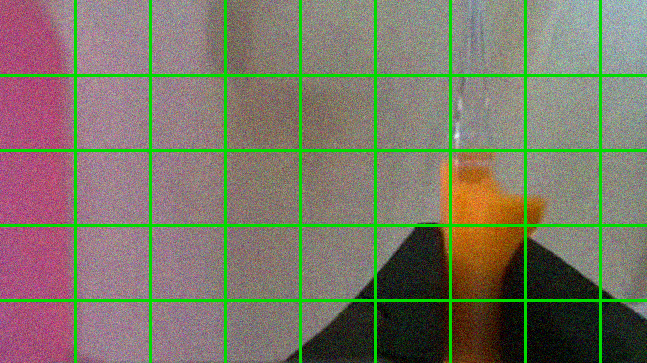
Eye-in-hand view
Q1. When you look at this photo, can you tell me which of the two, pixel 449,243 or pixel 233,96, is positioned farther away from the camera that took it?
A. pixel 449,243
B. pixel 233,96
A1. B.

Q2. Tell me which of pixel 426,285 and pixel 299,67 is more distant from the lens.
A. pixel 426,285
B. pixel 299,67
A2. B.

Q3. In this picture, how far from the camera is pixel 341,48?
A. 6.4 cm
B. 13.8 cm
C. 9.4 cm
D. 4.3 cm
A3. B.

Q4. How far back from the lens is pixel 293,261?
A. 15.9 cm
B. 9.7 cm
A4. A.

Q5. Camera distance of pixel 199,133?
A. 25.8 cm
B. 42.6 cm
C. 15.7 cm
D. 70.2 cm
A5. C.

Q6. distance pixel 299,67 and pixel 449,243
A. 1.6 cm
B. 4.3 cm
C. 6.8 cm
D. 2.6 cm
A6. C.

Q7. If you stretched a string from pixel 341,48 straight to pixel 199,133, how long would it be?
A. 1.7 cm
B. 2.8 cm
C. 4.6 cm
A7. C.

